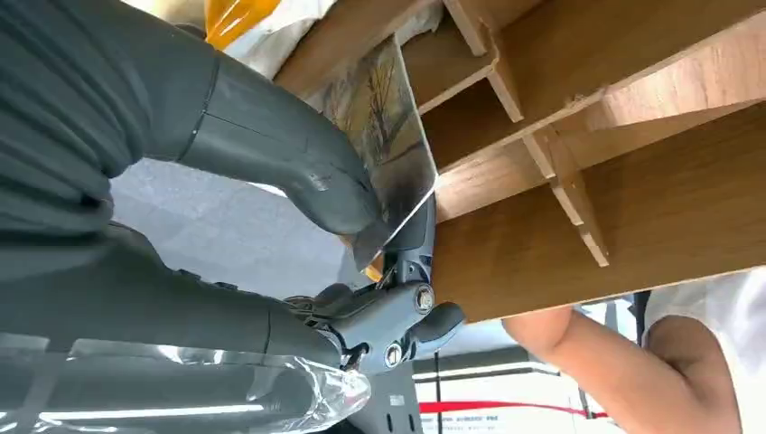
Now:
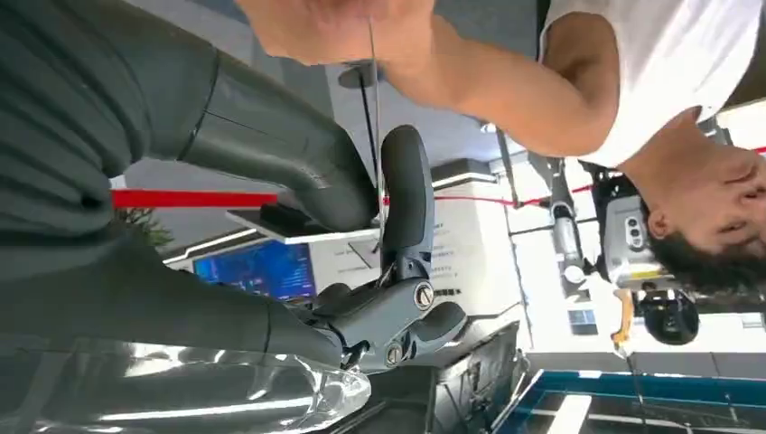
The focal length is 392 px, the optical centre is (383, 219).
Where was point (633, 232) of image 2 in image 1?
out of view
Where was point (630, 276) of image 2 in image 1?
out of view
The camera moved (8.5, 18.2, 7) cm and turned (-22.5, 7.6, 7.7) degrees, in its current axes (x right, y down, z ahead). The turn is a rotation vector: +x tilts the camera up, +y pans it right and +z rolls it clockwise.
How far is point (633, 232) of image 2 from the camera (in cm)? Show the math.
In image 1: out of view, so can't triangulate
Depth ≈ 157.0 cm
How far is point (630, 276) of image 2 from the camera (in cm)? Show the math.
In image 1: out of view, so can't triangulate
Depth ≈ 159.6 cm
